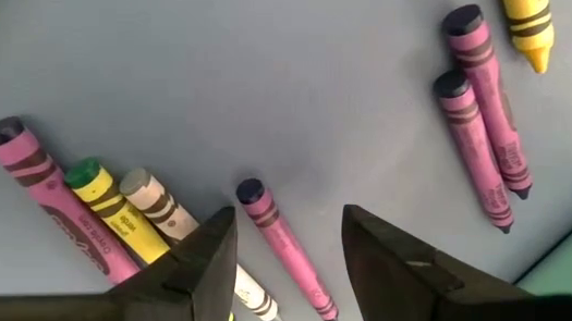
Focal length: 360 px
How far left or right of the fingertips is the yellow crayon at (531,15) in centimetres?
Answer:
Something like 6.0 cm to the right.
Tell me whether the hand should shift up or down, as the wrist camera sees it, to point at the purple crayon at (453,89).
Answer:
Go up.
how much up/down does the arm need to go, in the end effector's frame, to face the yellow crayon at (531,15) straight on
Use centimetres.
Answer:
About 6.0 cm up.
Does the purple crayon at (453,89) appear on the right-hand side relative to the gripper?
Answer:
Yes.
